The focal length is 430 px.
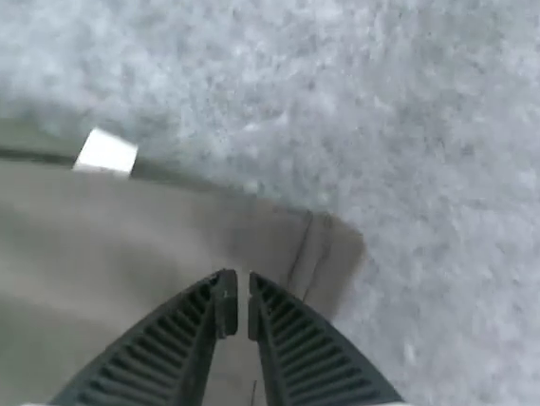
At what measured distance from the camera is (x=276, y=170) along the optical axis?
15.1 cm

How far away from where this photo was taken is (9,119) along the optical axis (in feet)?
0.460

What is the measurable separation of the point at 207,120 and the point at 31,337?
0.094 metres

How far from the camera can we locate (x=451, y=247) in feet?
0.534

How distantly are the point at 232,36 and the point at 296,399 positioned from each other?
0.113 metres

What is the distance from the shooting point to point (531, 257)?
6.58 inches

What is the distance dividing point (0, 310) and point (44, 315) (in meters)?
0.014

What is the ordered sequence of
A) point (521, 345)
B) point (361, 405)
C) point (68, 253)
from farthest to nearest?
point (521, 345)
point (68, 253)
point (361, 405)

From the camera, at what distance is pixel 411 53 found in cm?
15.1

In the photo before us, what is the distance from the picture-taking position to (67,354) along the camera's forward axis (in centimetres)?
14.6

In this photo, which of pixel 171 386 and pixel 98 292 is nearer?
pixel 171 386

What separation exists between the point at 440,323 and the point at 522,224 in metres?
0.049

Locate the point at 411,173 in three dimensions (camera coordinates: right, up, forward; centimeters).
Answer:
(5.1, 1.1, 15.7)

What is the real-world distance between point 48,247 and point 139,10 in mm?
82

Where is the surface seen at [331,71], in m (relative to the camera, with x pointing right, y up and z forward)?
(0.021, 0.045, 0.148)

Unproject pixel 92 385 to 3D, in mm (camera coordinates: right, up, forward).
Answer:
(-34, -35, 82)

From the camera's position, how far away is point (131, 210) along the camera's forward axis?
141mm

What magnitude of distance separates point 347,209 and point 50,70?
0.110 metres

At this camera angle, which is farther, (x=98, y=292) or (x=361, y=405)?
(x=98, y=292)

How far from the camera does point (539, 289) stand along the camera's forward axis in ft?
0.556

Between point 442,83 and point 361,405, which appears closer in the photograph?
point 361,405

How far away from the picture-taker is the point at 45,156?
136mm

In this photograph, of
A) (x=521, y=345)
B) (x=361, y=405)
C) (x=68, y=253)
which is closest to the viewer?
(x=361, y=405)
